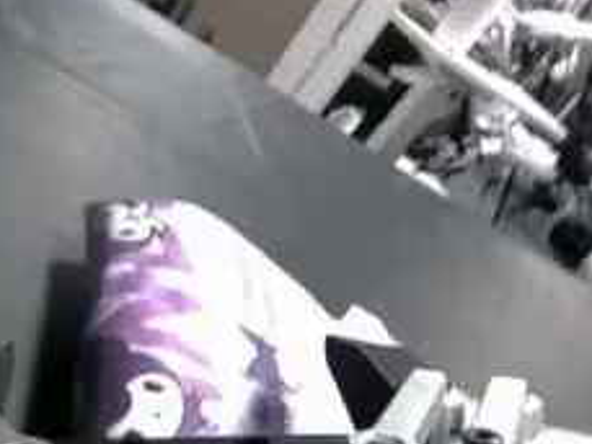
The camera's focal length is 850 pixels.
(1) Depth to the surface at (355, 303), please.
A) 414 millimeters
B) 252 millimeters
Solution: A) 414 millimeters
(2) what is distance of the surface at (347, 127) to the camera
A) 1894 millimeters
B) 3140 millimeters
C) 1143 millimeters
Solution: B) 3140 millimeters
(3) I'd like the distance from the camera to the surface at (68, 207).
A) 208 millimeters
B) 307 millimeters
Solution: B) 307 millimeters
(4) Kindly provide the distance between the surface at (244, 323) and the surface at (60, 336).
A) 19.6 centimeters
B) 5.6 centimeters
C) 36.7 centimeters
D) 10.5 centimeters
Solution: B) 5.6 centimeters
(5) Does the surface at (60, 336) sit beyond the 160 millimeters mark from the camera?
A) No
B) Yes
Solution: B) Yes
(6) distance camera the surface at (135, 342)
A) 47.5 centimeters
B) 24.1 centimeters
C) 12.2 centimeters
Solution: B) 24.1 centimeters
